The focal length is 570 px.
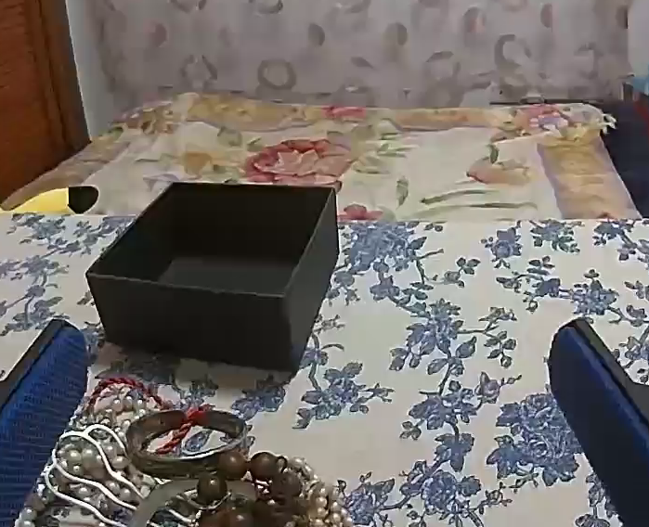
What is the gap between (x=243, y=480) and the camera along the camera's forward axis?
242 millimetres

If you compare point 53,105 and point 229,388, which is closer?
point 229,388

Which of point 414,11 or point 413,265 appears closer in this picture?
point 413,265

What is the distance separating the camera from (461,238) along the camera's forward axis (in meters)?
0.429

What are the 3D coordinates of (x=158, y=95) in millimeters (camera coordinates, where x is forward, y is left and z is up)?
(2308, 717, 708)

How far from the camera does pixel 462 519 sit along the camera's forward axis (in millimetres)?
237

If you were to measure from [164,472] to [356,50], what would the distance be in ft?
6.836

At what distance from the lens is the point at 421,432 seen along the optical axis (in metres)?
0.283

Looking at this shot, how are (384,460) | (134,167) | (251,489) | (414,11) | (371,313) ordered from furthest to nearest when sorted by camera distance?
(414,11), (134,167), (371,313), (384,460), (251,489)

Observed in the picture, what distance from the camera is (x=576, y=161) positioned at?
1.167m

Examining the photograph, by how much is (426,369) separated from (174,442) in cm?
14.5

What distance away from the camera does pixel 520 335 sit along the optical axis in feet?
1.101

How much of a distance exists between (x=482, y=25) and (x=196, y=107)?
46.08 inches

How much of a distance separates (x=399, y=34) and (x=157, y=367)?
78.47 inches

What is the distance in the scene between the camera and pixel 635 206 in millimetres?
983

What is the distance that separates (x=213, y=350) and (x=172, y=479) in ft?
0.312

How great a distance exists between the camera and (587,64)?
196.8 cm

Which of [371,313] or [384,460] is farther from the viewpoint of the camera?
[371,313]

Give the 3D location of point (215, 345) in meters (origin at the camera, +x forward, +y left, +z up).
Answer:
(0.327, 0.062, -0.049)

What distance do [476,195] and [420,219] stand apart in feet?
0.466

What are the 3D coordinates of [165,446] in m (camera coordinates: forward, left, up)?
(0.285, 0.082, -0.099)

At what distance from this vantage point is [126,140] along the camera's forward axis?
137.7 cm

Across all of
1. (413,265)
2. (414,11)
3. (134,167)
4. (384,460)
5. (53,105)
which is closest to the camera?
(384,460)
